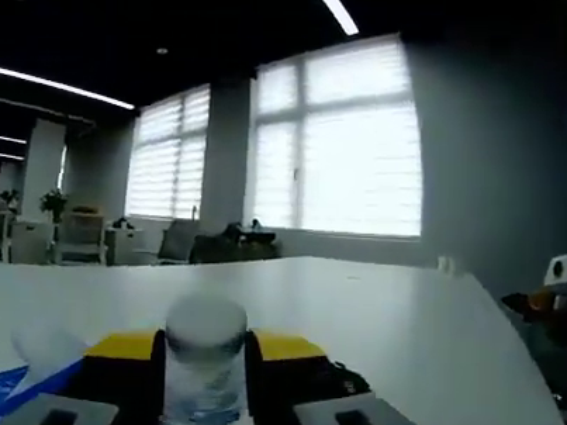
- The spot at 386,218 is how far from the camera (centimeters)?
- 251.1 centimeters, roughly.
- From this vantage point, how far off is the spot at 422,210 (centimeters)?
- Close to 223.8 centimeters.
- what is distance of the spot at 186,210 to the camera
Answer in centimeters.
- Looks like 381.4 centimeters.
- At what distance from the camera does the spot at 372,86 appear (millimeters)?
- The spot at 372,86 sits about 2699 millimeters away.
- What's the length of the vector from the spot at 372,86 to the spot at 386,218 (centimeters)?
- It comes to 128.8 centimeters.
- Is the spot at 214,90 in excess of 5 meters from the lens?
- No
